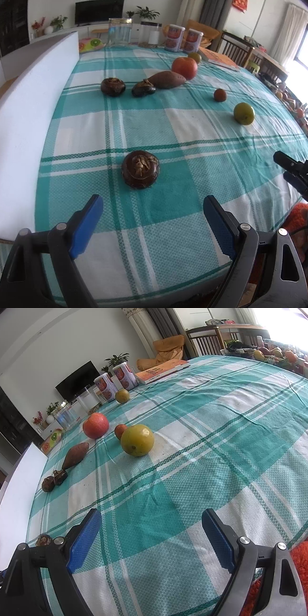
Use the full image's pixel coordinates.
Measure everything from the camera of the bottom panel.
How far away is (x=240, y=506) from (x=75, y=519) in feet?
0.748

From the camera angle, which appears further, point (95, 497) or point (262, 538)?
point (95, 497)

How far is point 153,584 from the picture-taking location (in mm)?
100

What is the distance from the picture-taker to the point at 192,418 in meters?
0.243

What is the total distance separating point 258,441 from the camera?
0.507 ft

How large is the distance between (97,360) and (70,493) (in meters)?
2.926

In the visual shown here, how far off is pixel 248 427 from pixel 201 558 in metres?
0.182

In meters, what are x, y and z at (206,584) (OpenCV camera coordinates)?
(0.046, 0.102, 0.085)

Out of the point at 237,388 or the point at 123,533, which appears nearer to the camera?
the point at 123,533

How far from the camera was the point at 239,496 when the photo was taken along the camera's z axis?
12.6 centimetres

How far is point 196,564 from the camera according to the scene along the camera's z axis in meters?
0.101

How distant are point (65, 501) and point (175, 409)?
0.290 m

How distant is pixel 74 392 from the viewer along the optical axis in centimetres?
234.1

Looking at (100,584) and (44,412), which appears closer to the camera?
(100,584)

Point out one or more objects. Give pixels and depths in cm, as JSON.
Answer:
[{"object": "yellow-green citrus", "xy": [137, 440], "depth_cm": 20.5}]

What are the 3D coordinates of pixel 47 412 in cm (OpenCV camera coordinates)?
(-221.3, -108.2, 232.6)

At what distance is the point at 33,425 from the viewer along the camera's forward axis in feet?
7.416

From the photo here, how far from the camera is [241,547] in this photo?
5.9 centimetres
